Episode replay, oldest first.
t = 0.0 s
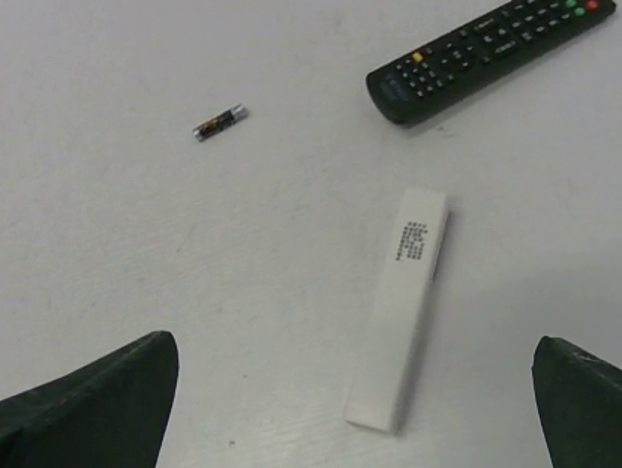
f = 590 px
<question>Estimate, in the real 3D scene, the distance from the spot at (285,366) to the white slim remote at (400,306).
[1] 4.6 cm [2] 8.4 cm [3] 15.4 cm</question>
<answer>2</answer>
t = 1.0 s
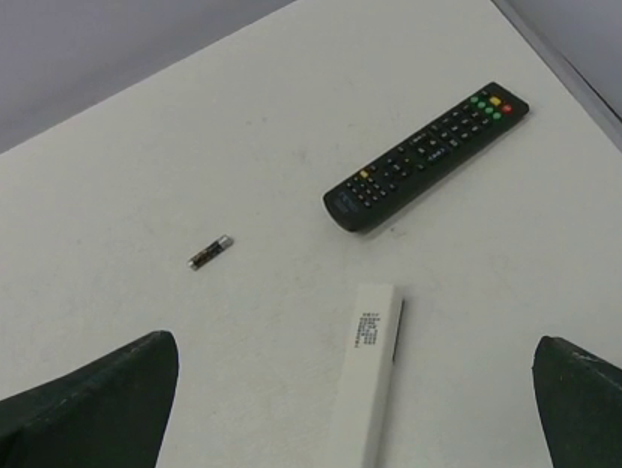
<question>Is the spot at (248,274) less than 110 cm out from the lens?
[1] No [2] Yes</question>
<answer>2</answer>
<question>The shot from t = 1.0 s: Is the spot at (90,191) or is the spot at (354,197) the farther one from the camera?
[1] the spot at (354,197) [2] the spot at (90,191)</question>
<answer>2</answer>
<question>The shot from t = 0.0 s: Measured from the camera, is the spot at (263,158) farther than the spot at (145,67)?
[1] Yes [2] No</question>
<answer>2</answer>
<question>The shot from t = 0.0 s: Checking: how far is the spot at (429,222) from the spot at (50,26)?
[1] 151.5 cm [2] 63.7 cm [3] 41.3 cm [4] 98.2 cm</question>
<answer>3</answer>
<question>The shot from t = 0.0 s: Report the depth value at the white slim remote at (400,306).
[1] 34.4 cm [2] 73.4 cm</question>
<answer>1</answer>
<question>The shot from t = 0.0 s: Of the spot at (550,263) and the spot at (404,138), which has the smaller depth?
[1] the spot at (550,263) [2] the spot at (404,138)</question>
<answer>1</answer>
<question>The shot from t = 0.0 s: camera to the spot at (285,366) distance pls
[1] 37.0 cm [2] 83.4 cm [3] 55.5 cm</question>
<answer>1</answer>
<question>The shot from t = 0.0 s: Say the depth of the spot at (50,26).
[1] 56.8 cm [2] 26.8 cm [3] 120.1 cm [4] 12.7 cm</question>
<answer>1</answer>
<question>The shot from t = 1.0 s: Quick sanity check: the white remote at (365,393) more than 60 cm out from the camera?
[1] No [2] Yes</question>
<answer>1</answer>
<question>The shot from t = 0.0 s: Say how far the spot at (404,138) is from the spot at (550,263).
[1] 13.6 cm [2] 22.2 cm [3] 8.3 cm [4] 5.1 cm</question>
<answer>1</answer>
